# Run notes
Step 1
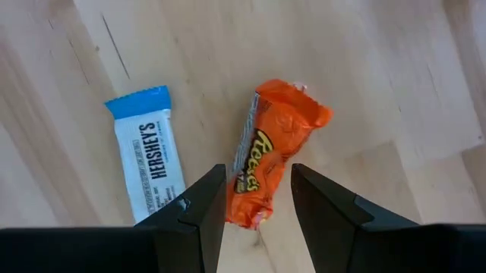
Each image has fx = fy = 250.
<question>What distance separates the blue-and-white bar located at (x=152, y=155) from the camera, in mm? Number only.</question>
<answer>134</answer>
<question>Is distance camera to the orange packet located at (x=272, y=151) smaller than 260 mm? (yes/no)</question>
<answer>yes</answer>
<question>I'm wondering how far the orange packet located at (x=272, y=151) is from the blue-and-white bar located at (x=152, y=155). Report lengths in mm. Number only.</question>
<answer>65</answer>
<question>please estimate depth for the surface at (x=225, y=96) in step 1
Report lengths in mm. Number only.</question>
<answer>137</answer>
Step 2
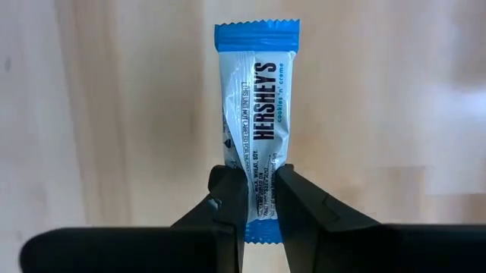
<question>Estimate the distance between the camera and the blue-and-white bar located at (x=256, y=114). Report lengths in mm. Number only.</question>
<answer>91</answer>
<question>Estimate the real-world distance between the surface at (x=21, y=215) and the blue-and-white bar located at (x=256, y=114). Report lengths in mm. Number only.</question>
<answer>140</answer>
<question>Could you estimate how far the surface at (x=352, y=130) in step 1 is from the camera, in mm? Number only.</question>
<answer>135</answer>
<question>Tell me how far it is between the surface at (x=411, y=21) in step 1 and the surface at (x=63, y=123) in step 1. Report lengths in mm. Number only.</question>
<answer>200</answer>
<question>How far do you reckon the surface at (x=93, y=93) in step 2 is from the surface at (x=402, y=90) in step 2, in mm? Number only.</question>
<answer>167</answer>
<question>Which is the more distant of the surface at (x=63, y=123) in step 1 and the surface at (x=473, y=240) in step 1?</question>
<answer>surface at (x=63, y=123) in step 1</answer>
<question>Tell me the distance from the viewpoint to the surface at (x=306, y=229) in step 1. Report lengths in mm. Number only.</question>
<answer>90</answer>
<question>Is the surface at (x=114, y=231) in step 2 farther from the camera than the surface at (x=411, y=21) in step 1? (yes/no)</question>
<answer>no</answer>
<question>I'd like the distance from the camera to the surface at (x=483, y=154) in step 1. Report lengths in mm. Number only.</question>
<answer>132</answer>
